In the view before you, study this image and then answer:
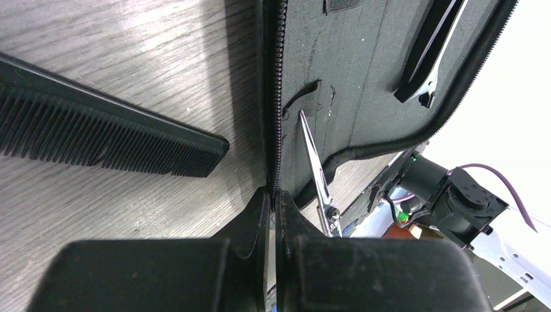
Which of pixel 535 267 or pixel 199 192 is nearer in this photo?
pixel 199 192

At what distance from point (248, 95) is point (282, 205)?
0.050 metres

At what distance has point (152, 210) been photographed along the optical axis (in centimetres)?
11.7

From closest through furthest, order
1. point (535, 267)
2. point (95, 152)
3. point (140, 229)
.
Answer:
point (95, 152), point (140, 229), point (535, 267)

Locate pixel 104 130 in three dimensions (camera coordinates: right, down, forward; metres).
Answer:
(-0.051, -0.008, 0.083)

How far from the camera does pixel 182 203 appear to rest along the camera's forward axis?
128 millimetres

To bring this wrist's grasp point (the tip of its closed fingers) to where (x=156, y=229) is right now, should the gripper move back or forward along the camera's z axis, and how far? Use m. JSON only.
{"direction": "back", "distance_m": 0.025}

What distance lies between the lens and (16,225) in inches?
3.16

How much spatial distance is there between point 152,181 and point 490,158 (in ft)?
2.578

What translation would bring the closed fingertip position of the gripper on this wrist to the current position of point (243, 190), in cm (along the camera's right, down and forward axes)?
(-1.5, 0.1, 1.1)

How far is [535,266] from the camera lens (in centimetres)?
33.9

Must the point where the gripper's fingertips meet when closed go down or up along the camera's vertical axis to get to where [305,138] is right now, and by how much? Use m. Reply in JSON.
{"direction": "up", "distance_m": 0.029}

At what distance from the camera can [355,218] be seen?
1.397 feet

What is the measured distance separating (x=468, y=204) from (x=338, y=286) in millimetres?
448

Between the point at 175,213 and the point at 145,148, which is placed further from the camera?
the point at 175,213

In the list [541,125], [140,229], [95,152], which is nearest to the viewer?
[95,152]

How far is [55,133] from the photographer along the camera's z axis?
0.074 m

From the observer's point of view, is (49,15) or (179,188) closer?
(49,15)

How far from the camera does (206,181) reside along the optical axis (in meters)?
0.133

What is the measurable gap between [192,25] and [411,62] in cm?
17.6

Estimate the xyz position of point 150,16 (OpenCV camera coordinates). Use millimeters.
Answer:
(-35, -39, 78)

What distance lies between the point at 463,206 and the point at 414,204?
0.120 meters

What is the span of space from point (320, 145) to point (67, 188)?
0.149 m

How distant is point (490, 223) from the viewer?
1.220ft

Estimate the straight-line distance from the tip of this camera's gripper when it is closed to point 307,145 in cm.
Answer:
3.8

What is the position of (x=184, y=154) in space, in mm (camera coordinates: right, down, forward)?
(-36, -1, 111)

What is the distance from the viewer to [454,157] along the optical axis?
724mm
